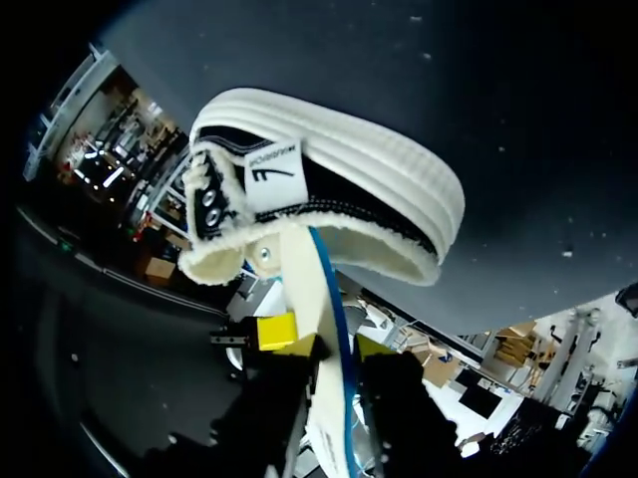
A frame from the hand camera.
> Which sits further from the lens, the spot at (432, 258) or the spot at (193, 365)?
The spot at (193, 365).
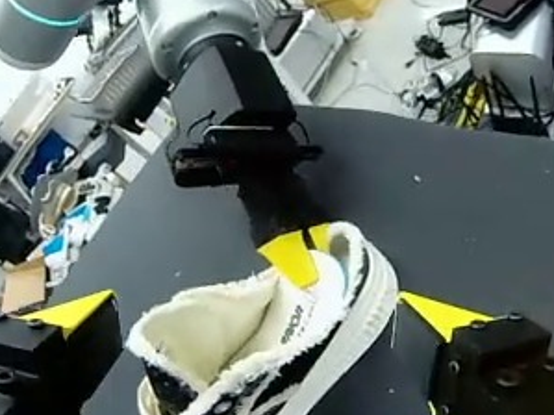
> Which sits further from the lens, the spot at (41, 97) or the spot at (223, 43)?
The spot at (41, 97).
